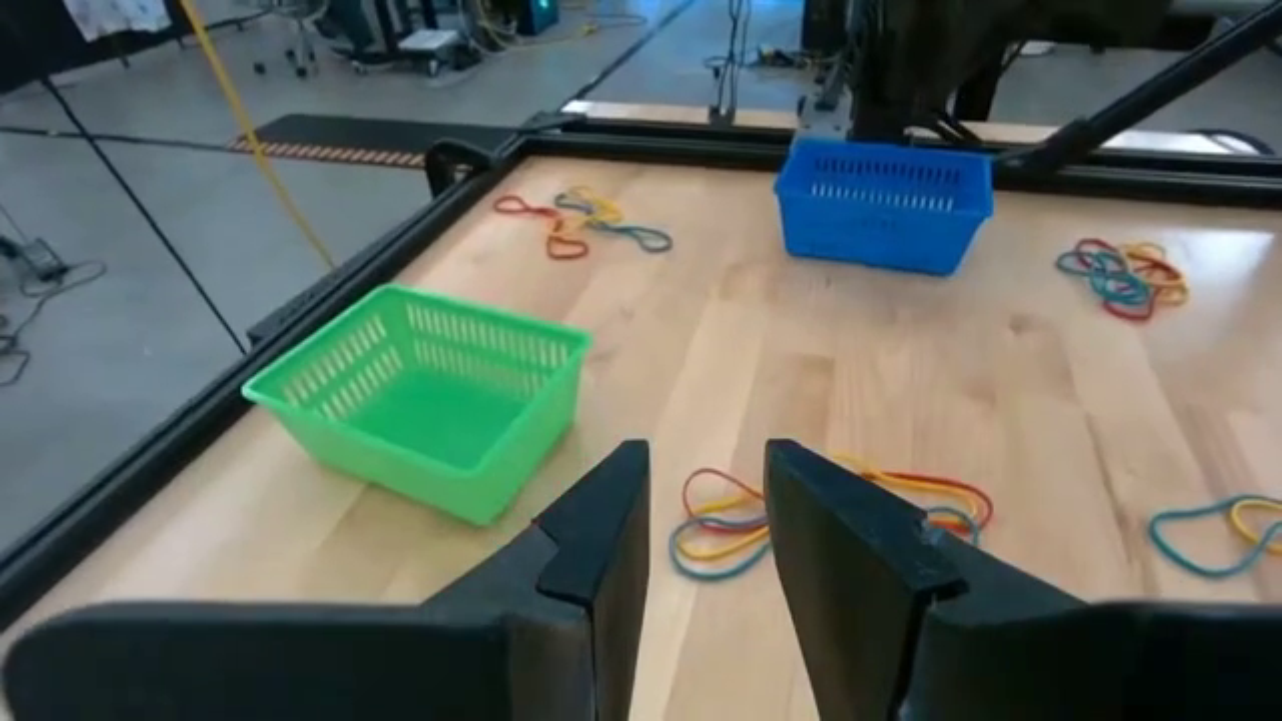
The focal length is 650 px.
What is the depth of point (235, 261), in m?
2.472
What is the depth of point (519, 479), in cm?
33.8
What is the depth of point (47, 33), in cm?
416.8
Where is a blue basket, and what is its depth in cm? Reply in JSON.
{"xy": [928, 191], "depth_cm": 54.0}
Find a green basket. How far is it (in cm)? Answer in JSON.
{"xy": [425, 391], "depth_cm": 40.9}
